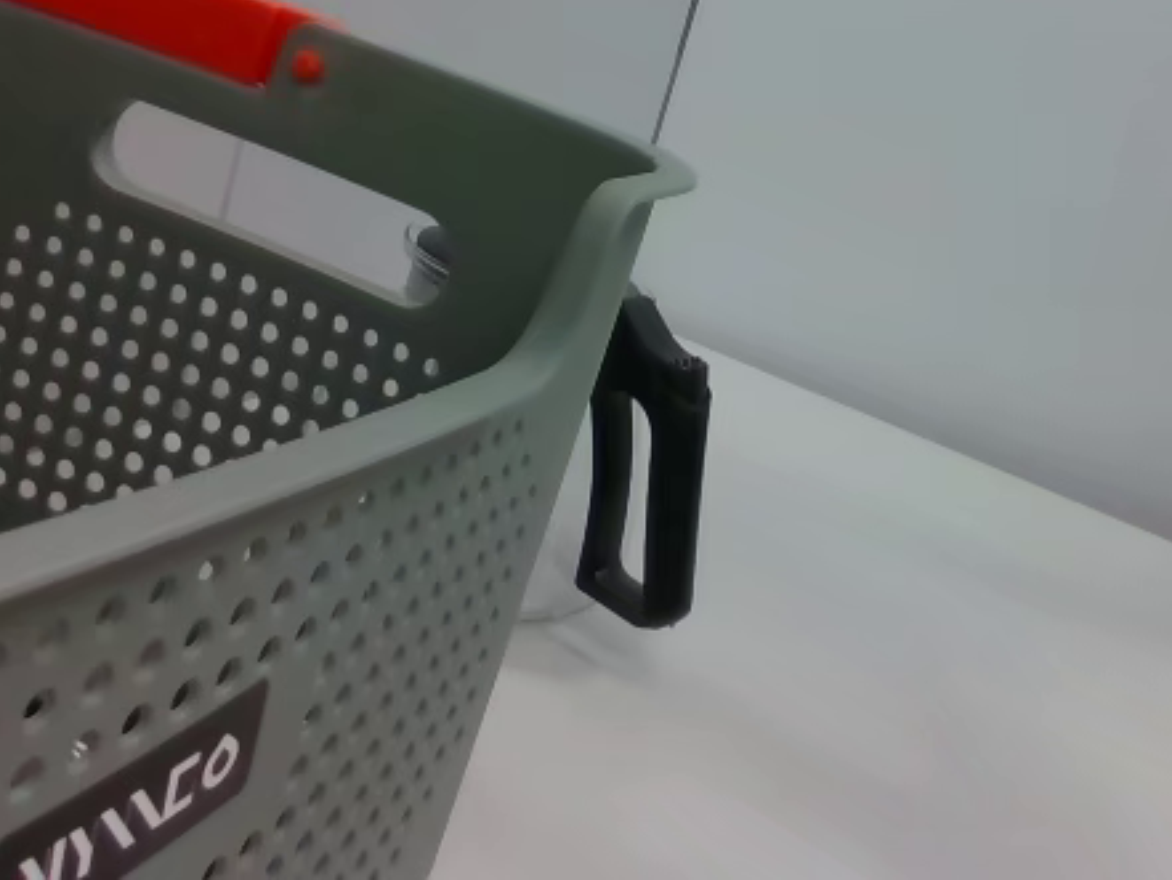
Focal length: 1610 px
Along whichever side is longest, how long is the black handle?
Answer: Roughly 10.6 centimetres.
